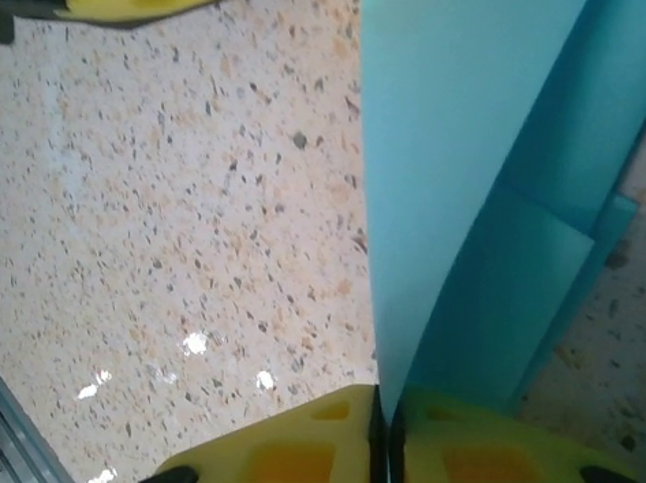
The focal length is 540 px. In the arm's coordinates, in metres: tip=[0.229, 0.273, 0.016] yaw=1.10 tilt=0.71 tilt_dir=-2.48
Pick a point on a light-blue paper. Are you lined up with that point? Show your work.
Light-blue paper: at (529, 10)
Where the gripper would land if lowered vertically: (416, 389)
Error right in the picture ≈ 0.021 m
Error up in the picture ≈ 0.065 m
Picture right, in the arm's axes = (cos(yaw), sin(yaw)) = (cos(1.10), sin(1.10)) = (0.454, 0.891)
Picture up, in the arm's axes = (-sin(yaw), cos(yaw)) = (-0.891, 0.454)
Move = error right × picture right + error up × picture up = 0.021 × (0.454, 0.891) + 0.065 × (-0.891, 0.454) = (-0.048, 0.048) m
Goal = tip + move = (0.229, 0.273) + (-0.048, 0.048) = (0.181, 0.321) m
Length of the move = √((-0.048)² + 0.048²) = 0.068 m
Lined up (within 0.02 m)? 0.068 ≥ 0.02, so no
